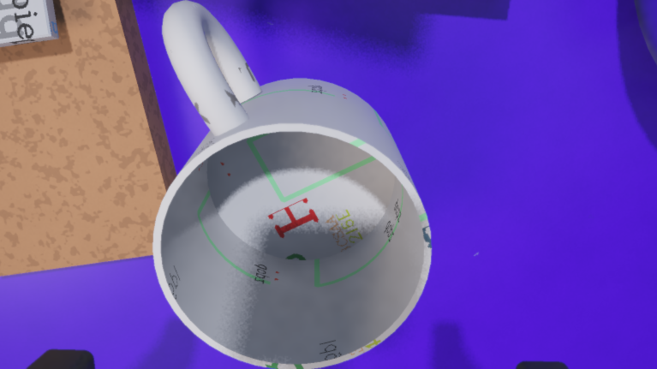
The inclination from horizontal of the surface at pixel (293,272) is 89°.
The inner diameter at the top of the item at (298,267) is 7 centimetres.
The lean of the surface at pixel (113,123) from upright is 90°.
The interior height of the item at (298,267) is 6 centimetres.
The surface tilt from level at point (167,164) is 90°.
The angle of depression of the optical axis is 68°.
